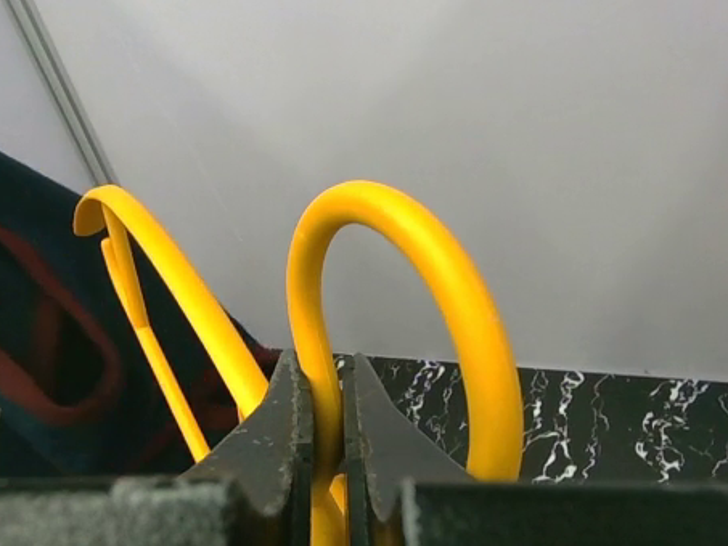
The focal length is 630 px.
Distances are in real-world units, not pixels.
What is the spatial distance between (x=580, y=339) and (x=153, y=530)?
908mm

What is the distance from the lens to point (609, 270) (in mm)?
810

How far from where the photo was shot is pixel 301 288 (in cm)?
11.7

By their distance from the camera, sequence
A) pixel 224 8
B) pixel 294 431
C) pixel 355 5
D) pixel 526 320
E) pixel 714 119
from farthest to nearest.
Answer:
pixel 526 320, pixel 224 8, pixel 355 5, pixel 714 119, pixel 294 431

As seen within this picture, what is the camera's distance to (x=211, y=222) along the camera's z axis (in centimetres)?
104.2

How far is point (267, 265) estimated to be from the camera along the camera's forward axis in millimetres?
1049

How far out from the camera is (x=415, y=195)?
0.861 metres

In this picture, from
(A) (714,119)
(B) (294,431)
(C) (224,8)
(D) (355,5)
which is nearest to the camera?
(B) (294,431)

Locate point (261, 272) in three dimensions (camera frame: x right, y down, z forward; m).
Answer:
(-0.175, -0.001, 1.064)

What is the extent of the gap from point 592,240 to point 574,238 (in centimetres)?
2.1

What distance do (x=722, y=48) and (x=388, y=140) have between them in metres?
0.381

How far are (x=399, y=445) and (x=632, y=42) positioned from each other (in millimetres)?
682

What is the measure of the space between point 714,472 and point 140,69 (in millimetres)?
922

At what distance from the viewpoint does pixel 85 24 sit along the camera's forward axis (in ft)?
3.020

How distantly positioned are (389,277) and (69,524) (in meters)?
0.929

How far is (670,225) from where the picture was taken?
0.748 meters

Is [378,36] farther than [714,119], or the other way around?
[378,36]

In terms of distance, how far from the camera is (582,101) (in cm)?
71.0

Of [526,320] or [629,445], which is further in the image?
[526,320]

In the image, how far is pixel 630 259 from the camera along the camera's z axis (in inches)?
31.12

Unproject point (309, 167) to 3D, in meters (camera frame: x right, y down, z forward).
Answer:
(-0.079, -0.150, 0.903)

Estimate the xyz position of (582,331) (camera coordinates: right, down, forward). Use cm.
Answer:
(30.1, 8.1, 87.7)
